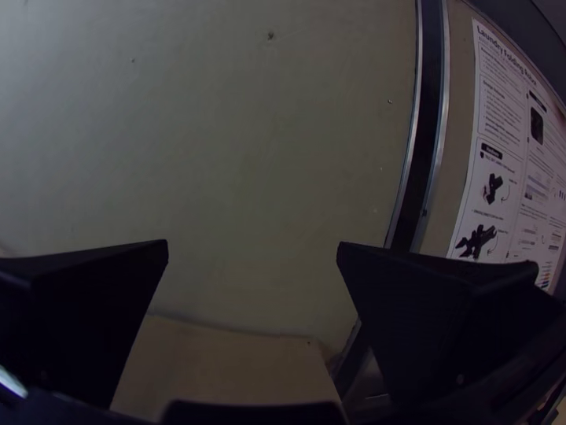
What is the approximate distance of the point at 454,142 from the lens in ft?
1.941

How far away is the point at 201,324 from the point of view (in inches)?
23.02

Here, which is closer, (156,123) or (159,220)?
(156,123)

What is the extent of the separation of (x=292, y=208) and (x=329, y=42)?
0.386m

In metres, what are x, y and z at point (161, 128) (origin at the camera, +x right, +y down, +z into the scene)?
(-0.251, -0.171, 0.501)

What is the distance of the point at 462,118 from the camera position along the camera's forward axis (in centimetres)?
58.3

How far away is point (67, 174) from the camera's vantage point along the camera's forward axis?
47.8 cm

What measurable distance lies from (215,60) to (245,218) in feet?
1.124

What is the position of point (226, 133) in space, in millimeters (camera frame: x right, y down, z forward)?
(-115, -160, 524)

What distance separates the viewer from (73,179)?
1.584ft

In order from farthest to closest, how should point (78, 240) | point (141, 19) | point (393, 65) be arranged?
point (393, 65) > point (78, 240) > point (141, 19)

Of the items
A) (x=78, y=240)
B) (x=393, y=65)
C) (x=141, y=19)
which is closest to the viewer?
(x=141, y=19)

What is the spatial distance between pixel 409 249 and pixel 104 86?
833 millimetres

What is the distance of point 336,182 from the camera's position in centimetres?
57.9

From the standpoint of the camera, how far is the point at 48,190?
1.553 ft

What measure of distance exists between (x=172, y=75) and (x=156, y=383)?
0.601 meters

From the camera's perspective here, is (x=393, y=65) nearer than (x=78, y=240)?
No

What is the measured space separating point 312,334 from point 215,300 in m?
0.262

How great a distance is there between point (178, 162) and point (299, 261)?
13.27 inches

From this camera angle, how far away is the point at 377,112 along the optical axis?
566 millimetres

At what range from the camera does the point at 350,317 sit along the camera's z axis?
65.0 centimetres

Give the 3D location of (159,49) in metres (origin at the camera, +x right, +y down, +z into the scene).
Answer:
(-0.264, -0.351, 0.466)
